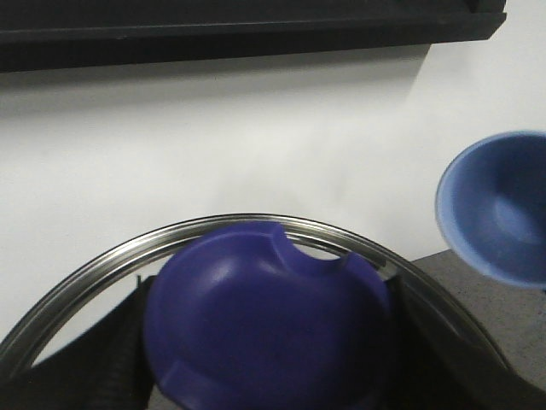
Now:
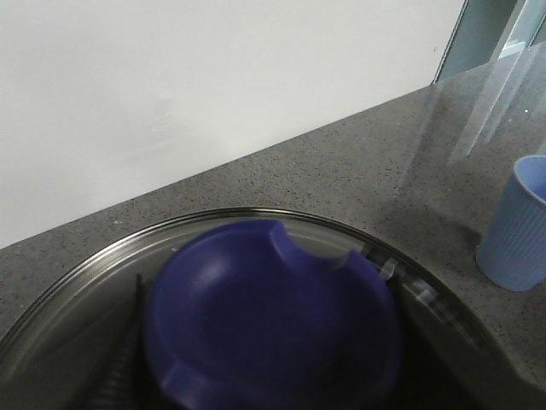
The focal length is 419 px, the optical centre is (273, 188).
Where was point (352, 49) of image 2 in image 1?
hidden
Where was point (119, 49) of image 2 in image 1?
[303, 190]
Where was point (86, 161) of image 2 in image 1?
hidden
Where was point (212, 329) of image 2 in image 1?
on the gripper
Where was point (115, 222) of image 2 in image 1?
hidden
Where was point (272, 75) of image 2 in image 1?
[414, 203]
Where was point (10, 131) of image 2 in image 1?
hidden
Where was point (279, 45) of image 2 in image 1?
[421, 180]
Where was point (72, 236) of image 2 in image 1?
hidden
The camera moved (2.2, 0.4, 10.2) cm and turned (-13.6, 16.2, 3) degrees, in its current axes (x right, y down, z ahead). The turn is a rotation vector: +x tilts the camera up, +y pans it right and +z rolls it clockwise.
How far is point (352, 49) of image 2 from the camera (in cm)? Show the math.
Same point in image 1: hidden, so can't triangulate
Depth ≈ 51.7 cm
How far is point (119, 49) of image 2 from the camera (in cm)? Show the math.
Same point in image 1: (303, 190)
Lens distortion: small
With the camera's turn undone = (303, 190) rotated by (13.6, -16.2, -3) degrees = (179, 89)
Parallax in x = 179 - 119 = 60 px
Pixels from centre = 179 - 273 = -94 px
Depth = (focal length * move right - pixels from centre * move ahead) / parallax = (419 * 2.2 - (-94) * 10.2) / 60 = (921.8 - (-958.8)) / 60 = 1880.6 / 60 = 31.3 cm
